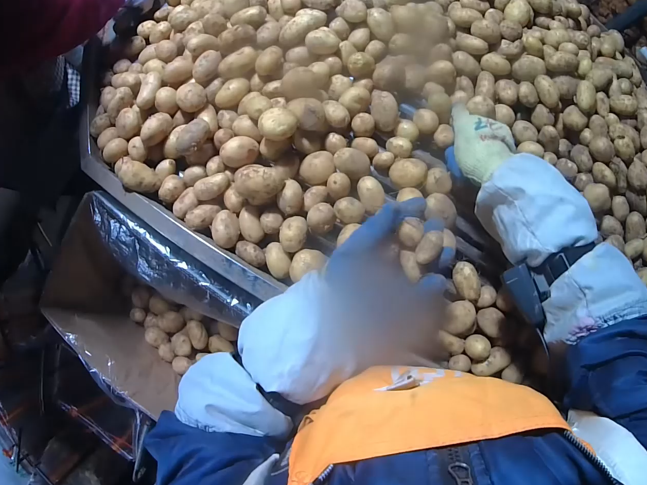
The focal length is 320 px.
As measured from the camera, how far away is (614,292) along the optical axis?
0.19m

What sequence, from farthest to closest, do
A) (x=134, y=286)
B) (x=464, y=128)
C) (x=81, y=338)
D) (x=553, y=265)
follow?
(x=134, y=286)
(x=81, y=338)
(x=464, y=128)
(x=553, y=265)

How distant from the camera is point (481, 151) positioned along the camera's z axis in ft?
1.14

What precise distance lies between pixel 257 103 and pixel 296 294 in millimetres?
268

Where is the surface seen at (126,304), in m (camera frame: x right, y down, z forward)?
(-0.476, 0.148, 0.642)

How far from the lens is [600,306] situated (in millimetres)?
196

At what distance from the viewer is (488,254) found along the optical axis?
0.46m

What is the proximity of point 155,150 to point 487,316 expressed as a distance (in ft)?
1.88

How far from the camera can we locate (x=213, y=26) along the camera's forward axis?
0.41m

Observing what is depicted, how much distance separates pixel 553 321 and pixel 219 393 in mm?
353

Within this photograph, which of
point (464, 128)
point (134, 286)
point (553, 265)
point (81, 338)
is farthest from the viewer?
point (134, 286)

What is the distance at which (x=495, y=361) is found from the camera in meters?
0.40

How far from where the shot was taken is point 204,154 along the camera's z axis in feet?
1.43

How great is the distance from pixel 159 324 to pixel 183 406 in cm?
42.6

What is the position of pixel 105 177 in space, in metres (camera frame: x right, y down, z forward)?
(-0.353, -0.101, 0.413)

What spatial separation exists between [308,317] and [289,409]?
109mm

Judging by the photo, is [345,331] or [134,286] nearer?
[345,331]

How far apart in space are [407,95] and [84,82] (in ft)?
2.05

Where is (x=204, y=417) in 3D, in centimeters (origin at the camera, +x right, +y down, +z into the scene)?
(-11.9, 16.9, 25.8)

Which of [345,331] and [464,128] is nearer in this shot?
[345,331]

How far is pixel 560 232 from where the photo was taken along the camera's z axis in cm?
25.4

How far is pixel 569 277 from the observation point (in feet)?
0.76
